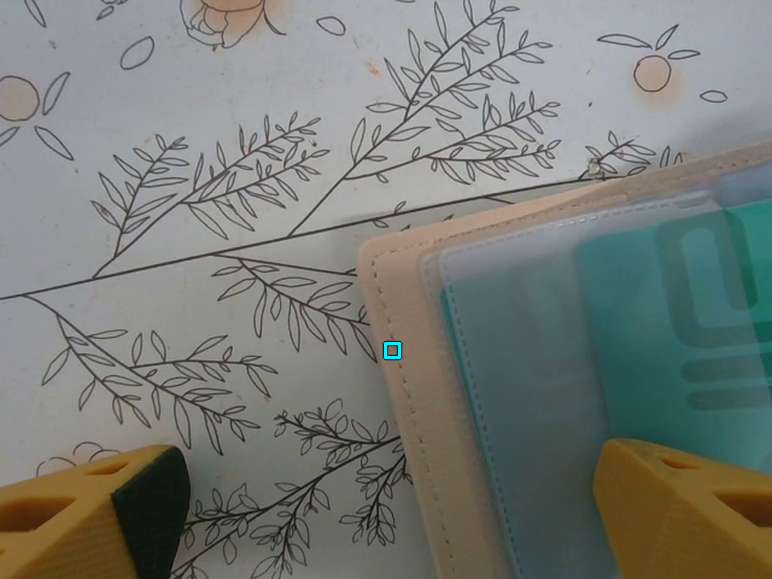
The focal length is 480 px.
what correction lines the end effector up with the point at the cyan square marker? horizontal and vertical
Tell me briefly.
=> Translate 0.0 cm to the right and 1.8 cm up.
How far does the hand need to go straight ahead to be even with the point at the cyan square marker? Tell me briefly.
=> Around 1.4 cm forward.
